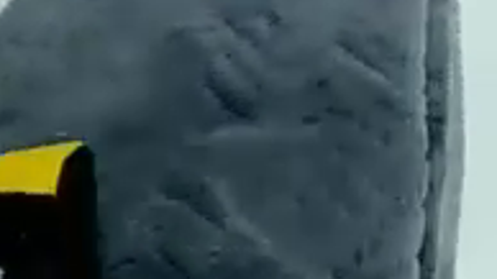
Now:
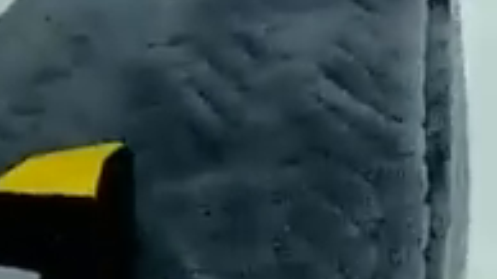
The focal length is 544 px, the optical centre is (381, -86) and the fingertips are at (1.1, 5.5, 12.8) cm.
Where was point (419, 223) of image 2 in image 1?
[420, 177]
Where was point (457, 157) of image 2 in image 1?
[453, 124]
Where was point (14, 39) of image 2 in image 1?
[48, 1]
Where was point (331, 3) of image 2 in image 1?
out of view
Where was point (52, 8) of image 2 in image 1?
out of view
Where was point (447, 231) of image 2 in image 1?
[443, 186]
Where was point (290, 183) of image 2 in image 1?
[310, 137]
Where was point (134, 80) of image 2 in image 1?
[162, 44]
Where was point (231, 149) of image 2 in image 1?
[255, 107]
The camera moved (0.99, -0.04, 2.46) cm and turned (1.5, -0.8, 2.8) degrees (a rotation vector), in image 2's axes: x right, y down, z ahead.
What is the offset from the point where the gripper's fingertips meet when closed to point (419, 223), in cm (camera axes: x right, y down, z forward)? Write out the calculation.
Match in image 1: (420, 177)
Lens distortion: too large to triangulate
Estimated depth: about 14.5 cm
Right of the camera: about 1.2 cm
Down from the camera: about 9.4 cm
From the fingertips = (right, down, depth) - fingertips = (1.2, 9.4, 14.5) - (1.1, 5.5, 12.8) = (0.1, 3.9, 1.7) cm
Would the fingertips close on that exact spot? no
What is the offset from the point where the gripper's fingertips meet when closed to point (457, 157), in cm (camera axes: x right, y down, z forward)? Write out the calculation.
Match in image 1: (453, 124)
Lens distortion: too large to triangulate
Estimated depth: about 18.5 cm
Right of the camera: about 2.8 cm
Down from the camera: about 9.0 cm
From the fingertips = (right, down, depth) - fingertips = (2.8, 9.0, 18.5) - (1.1, 5.5, 12.8) = (1.7, 3.5, 5.7) cm
Would the fingertips close on that exact spot? no
